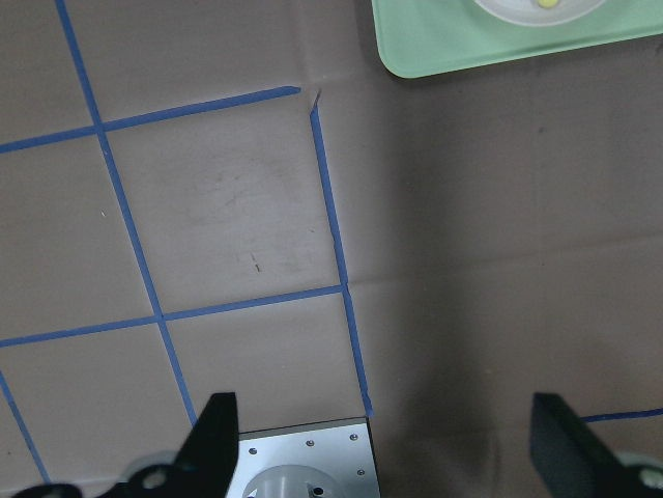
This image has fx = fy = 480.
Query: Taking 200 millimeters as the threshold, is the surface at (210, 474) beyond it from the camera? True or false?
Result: false
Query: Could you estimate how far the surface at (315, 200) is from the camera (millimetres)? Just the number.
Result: 566
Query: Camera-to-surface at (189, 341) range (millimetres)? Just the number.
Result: 624
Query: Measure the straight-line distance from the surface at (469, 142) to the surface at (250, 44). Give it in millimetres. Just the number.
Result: 266
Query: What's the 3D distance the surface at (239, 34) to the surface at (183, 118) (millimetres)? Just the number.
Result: 111
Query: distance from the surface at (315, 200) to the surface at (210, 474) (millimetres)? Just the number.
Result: 461
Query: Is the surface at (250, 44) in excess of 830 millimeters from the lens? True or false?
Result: false
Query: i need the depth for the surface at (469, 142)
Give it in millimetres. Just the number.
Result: 543
